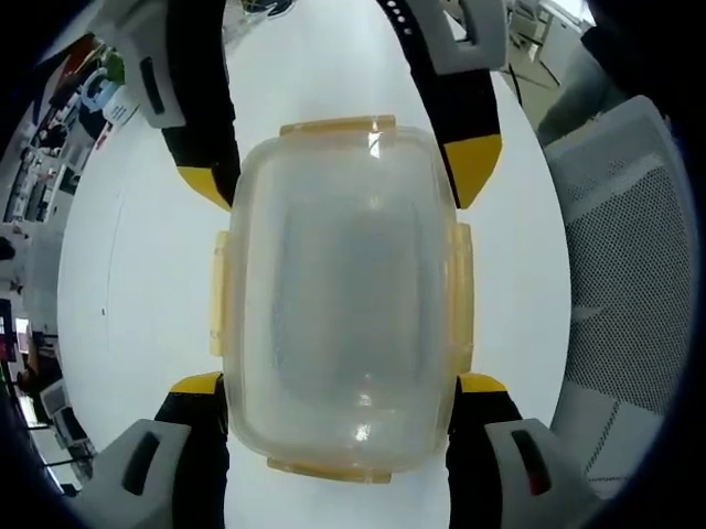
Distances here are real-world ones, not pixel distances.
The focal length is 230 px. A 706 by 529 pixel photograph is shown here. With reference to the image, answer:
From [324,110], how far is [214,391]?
24.0 cm

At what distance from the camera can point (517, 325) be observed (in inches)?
5.50

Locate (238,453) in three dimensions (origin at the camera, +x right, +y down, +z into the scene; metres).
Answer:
(-0.105, 0.179, 0.152)

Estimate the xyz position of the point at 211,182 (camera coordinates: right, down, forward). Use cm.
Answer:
(-6.2, -3.9, 8.9)

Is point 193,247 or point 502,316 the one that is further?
point 193,247

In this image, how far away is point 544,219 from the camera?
14.7 centimetres

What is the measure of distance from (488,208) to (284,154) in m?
0.153

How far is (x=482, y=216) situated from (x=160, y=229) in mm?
325

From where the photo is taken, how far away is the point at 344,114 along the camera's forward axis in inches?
7.45

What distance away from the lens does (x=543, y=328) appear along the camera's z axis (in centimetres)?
13.5

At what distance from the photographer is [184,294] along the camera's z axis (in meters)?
0.184

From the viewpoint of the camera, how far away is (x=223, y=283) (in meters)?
0.098

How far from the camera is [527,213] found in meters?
0.151

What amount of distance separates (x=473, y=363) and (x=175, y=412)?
17.6cm

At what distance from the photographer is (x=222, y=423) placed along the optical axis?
0.064m

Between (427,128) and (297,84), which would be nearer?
(427,128)
